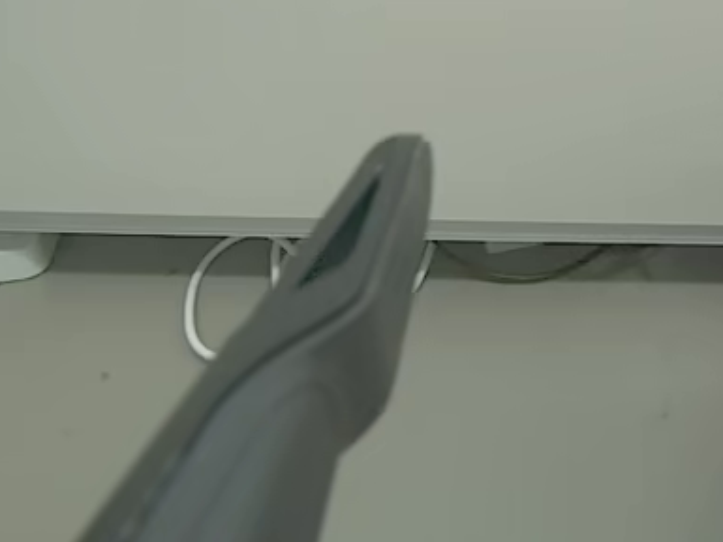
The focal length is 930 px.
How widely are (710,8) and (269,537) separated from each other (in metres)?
0.591

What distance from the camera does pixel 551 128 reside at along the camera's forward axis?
674mm

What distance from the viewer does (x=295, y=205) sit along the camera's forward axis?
770 mm

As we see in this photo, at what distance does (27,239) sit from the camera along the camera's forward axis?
0.887 m

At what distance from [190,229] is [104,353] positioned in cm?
11.3

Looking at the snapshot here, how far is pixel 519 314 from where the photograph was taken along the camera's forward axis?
30.54 inches

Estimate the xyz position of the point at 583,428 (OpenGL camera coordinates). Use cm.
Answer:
(15.9, -11.6, -67.9)

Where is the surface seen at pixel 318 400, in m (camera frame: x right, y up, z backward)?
(-0.003, -0.011, -0.084)

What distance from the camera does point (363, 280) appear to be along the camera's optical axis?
0.285ft

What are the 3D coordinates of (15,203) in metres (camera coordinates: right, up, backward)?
(-0.269, 0.059, -0.832)

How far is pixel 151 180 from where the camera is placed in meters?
0.787

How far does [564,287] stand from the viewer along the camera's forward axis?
0.791m

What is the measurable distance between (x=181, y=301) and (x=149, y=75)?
0.209m

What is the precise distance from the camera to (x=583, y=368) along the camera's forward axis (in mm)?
721

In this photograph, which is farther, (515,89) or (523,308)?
(523,308)

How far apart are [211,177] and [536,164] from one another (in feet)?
0.834

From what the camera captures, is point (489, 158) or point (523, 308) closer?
point (489, 158)

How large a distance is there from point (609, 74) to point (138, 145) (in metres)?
0.366

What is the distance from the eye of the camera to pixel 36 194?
82.2 cm

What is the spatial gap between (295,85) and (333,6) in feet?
0.245
